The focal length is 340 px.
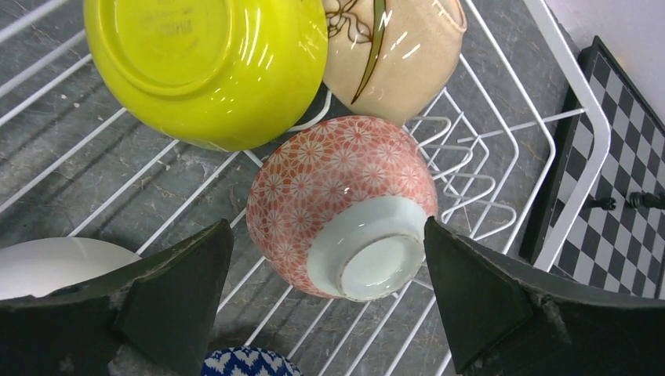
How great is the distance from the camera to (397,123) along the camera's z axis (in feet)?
0.693

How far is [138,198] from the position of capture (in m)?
0.213

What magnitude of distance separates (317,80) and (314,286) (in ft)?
0.350

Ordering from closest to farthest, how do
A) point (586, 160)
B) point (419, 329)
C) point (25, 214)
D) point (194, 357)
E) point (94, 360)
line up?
point (94, 360) → point (194, 357) → point (25, 214) → point (419, 329) → point (586, 160)

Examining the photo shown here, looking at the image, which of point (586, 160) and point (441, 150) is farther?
point (586, 160)

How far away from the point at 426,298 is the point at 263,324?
0.158 meters

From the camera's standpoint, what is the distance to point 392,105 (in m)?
0.194

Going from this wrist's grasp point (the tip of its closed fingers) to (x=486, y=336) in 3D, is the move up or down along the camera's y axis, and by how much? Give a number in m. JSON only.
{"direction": "down", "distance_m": 0.023}

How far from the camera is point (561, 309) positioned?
0.061 meters

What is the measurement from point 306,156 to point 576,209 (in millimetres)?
198

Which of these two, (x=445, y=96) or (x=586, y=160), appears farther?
(x=586, y=160)

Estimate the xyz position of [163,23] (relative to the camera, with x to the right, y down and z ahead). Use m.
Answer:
(-0.066, -0.065, 0.133)

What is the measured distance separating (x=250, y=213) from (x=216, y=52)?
0.285ft

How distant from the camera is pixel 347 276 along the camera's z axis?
6.44 inches

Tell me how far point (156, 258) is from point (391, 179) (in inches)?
4.17

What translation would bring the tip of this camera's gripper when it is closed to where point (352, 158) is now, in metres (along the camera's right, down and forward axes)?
(0.012, -0.031, 0.012)

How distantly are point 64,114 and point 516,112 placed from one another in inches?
16.46

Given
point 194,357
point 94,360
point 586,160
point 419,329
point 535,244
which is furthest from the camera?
point 586,160

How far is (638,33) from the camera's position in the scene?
429 mm

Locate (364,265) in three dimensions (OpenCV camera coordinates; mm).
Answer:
(16, 36, 163)

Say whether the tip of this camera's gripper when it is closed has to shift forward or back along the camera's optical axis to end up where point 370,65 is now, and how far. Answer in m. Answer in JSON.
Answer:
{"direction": "forward", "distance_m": 0.025}

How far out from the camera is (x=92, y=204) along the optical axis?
0.202 meters

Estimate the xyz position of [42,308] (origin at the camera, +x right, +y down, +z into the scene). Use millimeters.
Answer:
(-45, 19, 52)

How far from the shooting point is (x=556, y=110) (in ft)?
1.389

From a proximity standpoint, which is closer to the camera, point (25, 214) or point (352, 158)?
point (352, 158)

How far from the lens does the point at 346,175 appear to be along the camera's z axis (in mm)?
159

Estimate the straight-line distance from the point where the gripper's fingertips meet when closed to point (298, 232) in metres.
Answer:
0.019
